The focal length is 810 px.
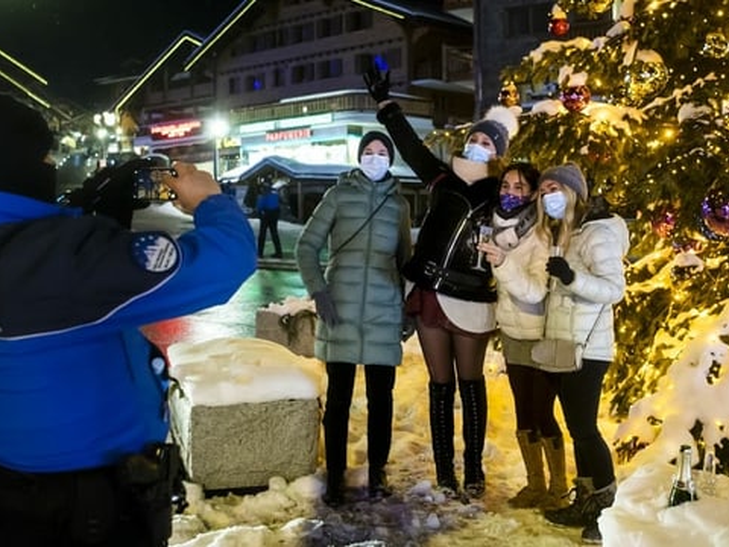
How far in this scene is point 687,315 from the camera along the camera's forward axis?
5.29 metres

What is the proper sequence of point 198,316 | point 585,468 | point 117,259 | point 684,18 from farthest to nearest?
point 198,316 > point 684,18 > point 585,468 > point 117,259

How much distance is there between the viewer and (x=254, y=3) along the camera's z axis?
149 ft

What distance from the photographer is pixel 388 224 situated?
15.7 feet

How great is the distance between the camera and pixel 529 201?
4.56m

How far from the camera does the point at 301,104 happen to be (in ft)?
137

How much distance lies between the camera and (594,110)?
5.22 metres

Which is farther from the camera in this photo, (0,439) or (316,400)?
(316,400)

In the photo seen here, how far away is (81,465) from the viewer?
78.2 inches

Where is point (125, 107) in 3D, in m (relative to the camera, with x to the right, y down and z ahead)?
(-16.96, -11.80, 56.70)

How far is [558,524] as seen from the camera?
4334 mm

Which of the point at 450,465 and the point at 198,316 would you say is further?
the point at 198,316

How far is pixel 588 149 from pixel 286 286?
1167cm

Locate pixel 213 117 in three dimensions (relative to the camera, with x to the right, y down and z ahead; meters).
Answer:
(-8.84, -9.11, 47.01)

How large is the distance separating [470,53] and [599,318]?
3972cm

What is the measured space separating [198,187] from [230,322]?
10005 mm

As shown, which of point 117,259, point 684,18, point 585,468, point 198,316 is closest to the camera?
point 117,259

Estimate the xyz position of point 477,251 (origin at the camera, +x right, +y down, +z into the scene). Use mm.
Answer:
(646, -126, 4672)

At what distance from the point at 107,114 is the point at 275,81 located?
32.0 feet

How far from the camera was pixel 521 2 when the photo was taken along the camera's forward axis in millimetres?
35769

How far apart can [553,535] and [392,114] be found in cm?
259

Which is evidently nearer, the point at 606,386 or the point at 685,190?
the point at 685,190

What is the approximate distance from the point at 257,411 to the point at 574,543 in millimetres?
1916
